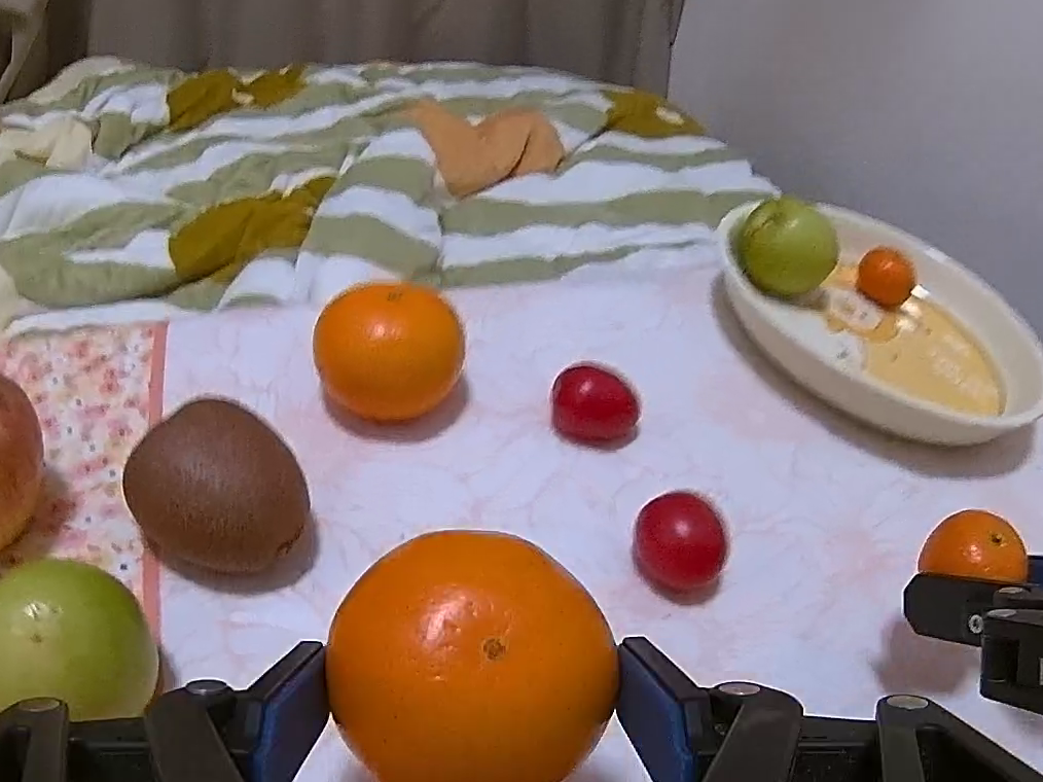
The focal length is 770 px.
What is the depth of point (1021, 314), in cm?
75.6
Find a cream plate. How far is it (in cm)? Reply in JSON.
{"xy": [948, 366], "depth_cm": 36.3}
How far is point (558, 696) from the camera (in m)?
0.128
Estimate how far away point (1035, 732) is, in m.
0.214
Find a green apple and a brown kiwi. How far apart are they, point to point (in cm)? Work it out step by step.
Green apple: at (63, 631), depth ≈ 16.6 cm
Brown kiwi: at (217, 492), depth ≈ 21.9 cm
Difference across the image ≈ 4.1 cm
Depth difference = 21.9 - 16.6 = 5.3 cm
Total distance = sqrt(difference across the image^2 + depth difference^2) = sqrt(4.1^2 + 5.3^2) = 6.7 cm
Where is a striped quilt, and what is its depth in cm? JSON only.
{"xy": [131, 190], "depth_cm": 74.6}
